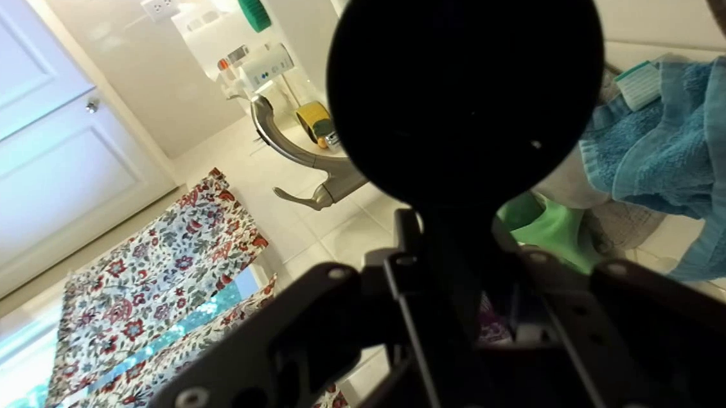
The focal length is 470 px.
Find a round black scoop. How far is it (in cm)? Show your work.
Position in the image: (465, 68)
Endpoints: (327, 78), (601, 78)
Apparent size = 601 - 327 = 274 px
Physical size ≈ 6.8 cm
Distance from the camera = focal length × physical size / apparent size = 470 × 6.8 / 274 = 11.7 cm
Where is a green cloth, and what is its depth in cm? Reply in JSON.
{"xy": [545, 227], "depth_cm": 52.0}
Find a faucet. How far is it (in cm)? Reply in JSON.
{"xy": [345, 180], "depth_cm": 104.2}
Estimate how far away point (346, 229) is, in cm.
114.0
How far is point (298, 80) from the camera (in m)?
1.469
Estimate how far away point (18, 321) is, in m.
1.686
